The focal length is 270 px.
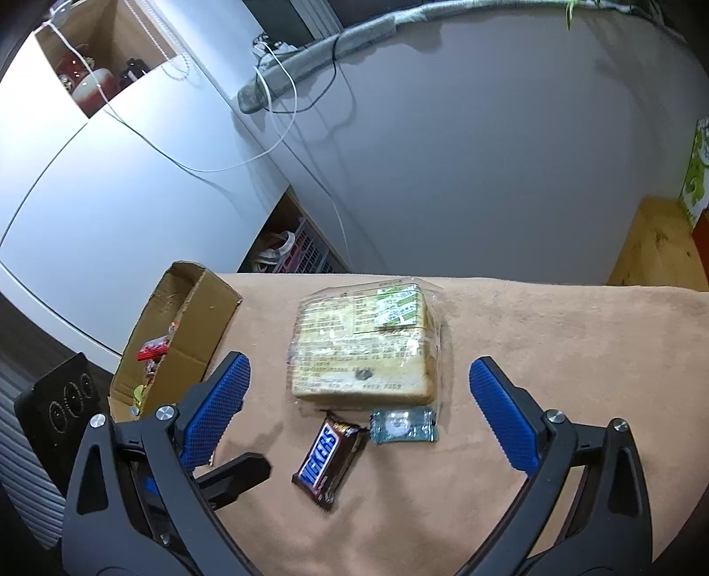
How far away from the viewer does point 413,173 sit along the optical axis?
23.25 inches

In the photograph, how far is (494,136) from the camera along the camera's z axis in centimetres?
43.5

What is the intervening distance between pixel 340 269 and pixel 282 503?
0.91 m

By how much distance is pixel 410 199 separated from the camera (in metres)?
0.66

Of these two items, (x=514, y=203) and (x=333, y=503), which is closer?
(x=333, y=503)

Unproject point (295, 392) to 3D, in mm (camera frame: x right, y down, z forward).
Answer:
(-45, 83, 187)

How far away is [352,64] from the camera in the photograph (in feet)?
1.32

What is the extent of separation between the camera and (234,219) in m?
0.61

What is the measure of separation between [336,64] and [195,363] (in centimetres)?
55.5

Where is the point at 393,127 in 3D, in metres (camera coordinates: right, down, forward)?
(0.078, -0.320, 0.505)

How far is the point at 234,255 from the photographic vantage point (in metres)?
0.61

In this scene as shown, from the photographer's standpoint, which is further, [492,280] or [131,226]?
[131,226]

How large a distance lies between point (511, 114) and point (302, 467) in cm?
59.3

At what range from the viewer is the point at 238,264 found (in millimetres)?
626

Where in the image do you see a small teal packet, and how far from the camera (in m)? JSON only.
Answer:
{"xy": [403, 426], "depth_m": 0.162}

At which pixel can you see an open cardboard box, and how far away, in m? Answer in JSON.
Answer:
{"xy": [176, 328], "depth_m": 0.244}

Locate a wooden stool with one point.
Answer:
[655,244]

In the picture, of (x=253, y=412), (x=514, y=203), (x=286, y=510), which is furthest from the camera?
(x=514, y=203)

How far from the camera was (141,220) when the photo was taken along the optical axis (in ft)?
1.33

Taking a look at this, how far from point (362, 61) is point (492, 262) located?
25.03 inches
